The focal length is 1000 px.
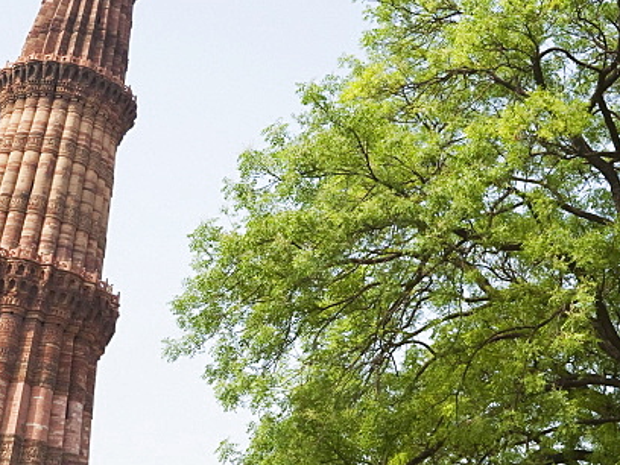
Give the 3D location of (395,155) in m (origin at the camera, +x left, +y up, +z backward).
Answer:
(-1.00, 0.88, -11.54)

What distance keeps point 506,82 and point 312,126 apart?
2.86m

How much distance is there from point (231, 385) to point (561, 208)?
4.83 m

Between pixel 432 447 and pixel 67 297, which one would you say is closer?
pixel 432 447

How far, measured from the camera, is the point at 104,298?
1473 inches

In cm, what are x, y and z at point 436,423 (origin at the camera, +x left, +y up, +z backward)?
(-143, -216, -1118)

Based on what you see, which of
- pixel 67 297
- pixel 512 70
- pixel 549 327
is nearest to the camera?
pixel 549 327

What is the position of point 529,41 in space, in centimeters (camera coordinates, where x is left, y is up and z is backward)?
(-274, 239, -1231)

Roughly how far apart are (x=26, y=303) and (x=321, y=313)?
25.3m

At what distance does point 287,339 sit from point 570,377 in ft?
11.4

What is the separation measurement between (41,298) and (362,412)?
2621cm

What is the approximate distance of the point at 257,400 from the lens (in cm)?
1178

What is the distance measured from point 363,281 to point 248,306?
143cm

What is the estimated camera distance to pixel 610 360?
12852 millimetres

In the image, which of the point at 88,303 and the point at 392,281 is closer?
the point at 392,281

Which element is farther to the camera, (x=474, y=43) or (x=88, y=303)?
(x=88, y=303)

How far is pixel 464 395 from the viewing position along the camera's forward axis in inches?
434

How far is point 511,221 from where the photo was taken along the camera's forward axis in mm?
11455

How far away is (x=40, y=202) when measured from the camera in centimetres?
3802

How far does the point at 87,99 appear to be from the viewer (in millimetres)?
40786

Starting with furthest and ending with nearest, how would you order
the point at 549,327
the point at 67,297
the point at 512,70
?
the point at 67,297, the point at 512,70, the point at 549,327

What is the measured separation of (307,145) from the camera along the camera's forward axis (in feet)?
39.8

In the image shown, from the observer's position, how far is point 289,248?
38.2 ft
